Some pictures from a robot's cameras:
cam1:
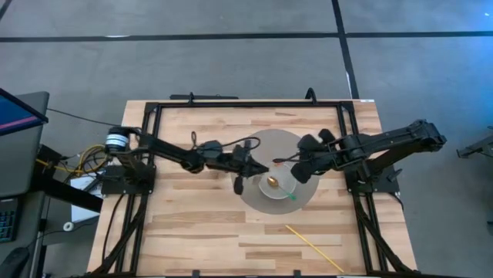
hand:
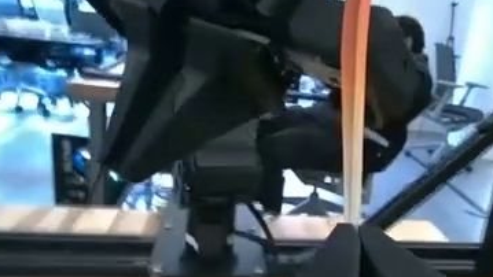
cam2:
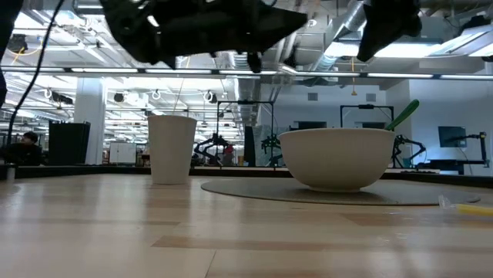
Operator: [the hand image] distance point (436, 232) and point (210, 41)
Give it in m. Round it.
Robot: 0.56 m
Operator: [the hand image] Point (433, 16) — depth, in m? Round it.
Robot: 4.13 m
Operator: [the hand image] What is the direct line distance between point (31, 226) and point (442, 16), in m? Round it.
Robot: 4.25 m
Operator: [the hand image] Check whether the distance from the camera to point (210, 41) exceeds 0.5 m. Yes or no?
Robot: no
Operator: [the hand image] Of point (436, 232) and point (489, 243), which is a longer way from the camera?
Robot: point (436, 232)
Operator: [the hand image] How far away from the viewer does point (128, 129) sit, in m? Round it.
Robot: 0.22 m
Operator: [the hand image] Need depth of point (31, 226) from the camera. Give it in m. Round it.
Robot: 0.61 m
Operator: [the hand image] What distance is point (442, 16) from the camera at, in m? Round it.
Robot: 4.06 m
